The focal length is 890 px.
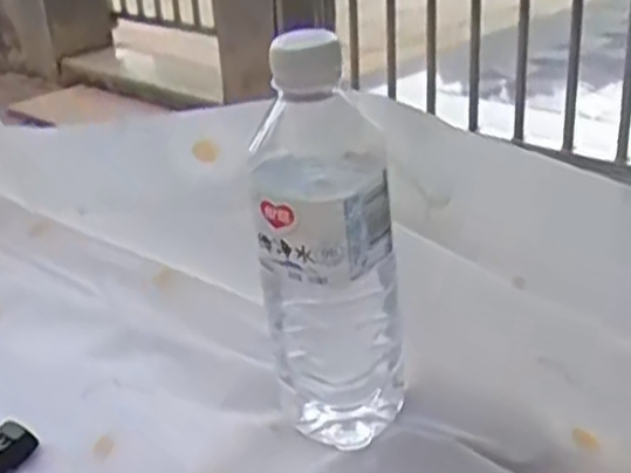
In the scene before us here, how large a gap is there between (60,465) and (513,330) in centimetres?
24.6

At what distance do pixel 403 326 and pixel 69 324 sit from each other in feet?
0.706

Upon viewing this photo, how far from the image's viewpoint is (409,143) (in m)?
0.410

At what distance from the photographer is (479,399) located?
45.8 centimetres

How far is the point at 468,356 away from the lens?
1.463ft

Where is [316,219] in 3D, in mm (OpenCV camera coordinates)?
(1, -8, 402)

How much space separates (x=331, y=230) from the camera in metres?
0.404

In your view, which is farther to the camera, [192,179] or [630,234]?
[192,179]

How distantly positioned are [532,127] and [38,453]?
202.6 cm

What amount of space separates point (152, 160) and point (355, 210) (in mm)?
149

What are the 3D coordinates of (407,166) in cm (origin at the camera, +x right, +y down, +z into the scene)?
(4.3, -3.3, 41.8)

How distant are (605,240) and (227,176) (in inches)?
8.85

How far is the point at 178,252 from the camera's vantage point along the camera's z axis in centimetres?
53.8

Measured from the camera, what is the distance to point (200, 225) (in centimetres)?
51.7

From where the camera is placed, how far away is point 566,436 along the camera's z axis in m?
0.424

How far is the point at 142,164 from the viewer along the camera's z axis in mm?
507

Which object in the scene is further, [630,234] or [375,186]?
[375,186]

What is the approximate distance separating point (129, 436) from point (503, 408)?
195 mm

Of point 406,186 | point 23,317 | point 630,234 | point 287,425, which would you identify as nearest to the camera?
point 630,234

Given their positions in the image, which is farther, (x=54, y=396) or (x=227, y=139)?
(x=54, y=396)

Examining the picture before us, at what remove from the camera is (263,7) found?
2.360 meters

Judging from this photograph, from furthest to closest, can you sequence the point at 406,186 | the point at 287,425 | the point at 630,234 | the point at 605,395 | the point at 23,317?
1. the point at 23,317
2. the point at 287,425
3. the point at 406,186
4. the point at 605,395
5. the point at 630,234

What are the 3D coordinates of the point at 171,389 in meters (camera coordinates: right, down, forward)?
(-0.081, 0.086, 0.501)
